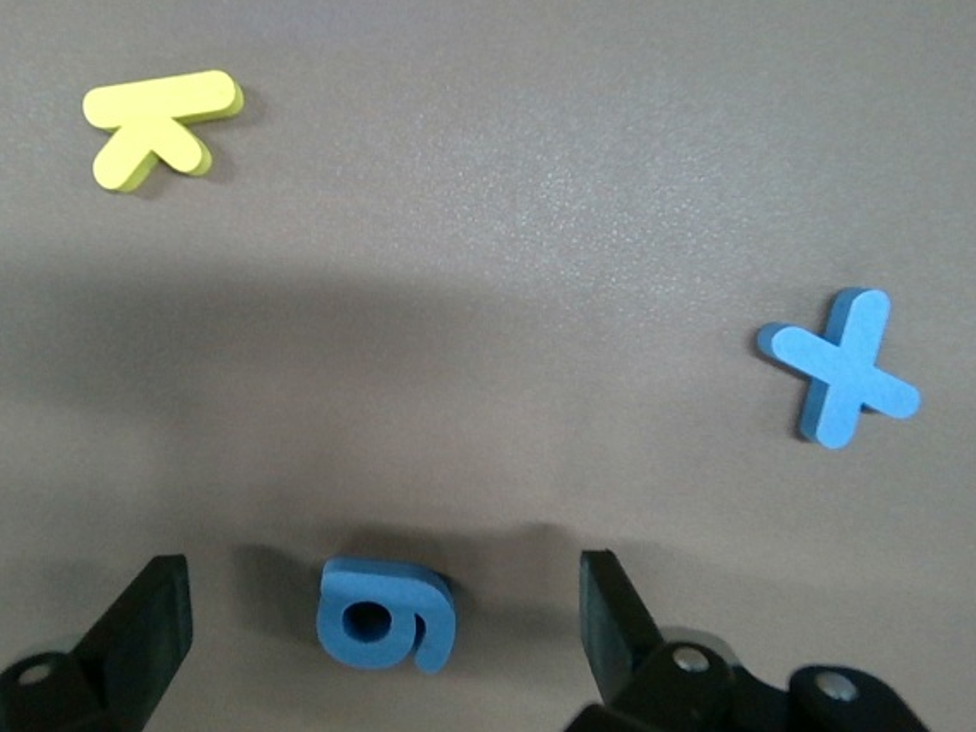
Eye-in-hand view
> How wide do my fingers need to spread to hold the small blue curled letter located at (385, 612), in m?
0.032
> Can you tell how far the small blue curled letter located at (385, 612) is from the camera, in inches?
6.4
